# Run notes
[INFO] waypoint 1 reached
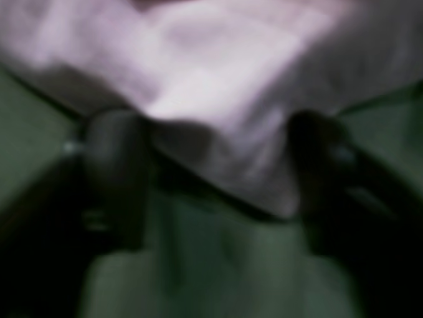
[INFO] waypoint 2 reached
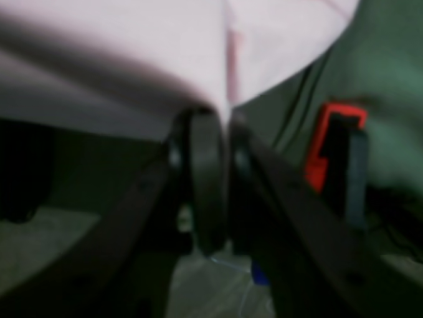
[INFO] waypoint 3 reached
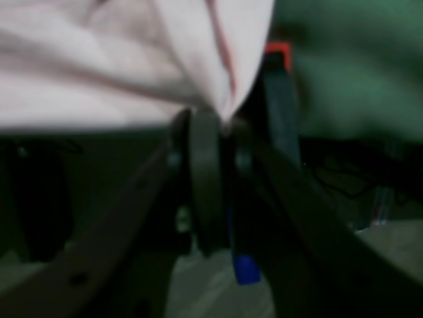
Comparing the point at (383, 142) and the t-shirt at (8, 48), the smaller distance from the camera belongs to the t-shirt at (8, 48).
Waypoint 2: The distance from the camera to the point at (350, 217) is 19.0 cm.
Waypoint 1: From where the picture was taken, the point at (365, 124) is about 11.0 cm away.
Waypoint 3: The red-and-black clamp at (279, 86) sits 15.1 cm from the camera.
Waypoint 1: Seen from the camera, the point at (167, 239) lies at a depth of 10.7 cm.
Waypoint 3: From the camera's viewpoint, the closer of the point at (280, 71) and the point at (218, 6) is the point at (218, 6).
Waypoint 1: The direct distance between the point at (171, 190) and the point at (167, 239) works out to 1.5 cm.
